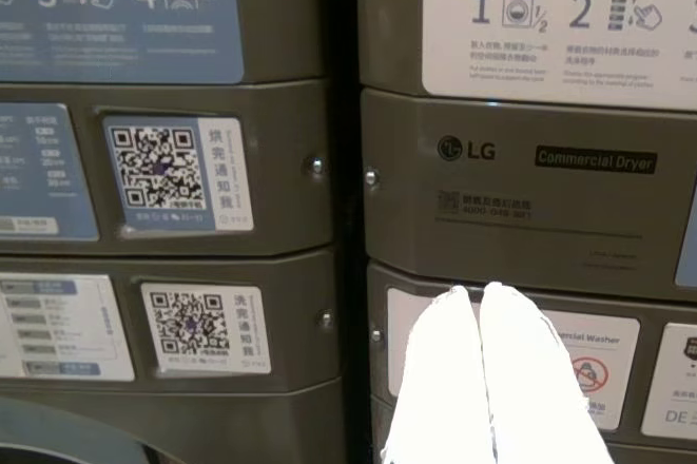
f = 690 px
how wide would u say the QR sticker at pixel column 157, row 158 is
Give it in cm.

6.4

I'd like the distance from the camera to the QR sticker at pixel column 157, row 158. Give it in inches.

19.7

